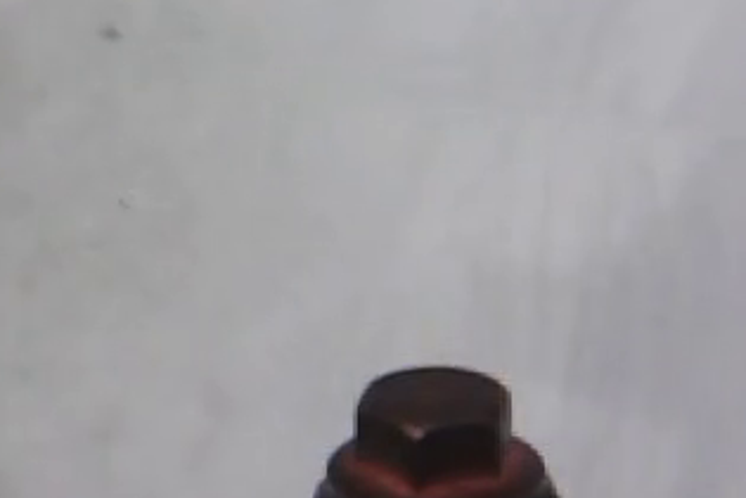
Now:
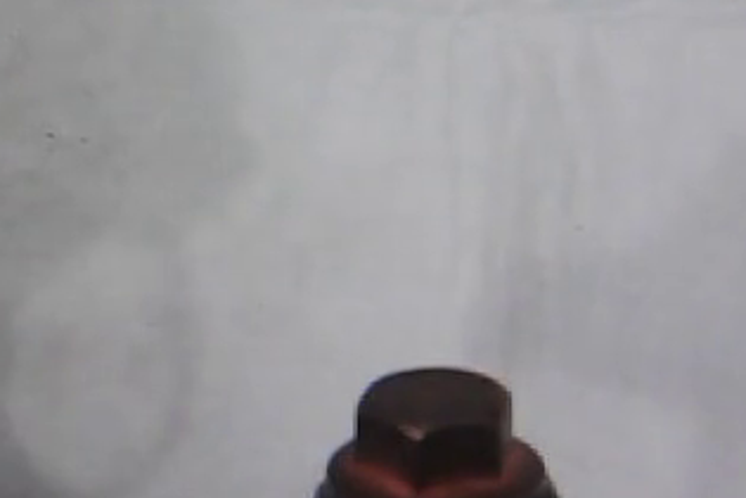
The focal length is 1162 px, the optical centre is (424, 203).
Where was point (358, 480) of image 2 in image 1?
on the gripper
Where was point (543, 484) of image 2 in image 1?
on the gripper
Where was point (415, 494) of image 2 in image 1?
on the gripper
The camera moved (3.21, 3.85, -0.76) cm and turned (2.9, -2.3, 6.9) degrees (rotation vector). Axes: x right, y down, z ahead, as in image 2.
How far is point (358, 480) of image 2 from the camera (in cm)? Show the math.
Match in image 1: it moves with the camera, so can't triangulate
Depth by eye ≈ 10.3 cm
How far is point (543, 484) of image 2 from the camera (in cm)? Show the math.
Match in image 1: it moves with the camera, so can't triangulate
Depth by eye ≈ 10.4 cm
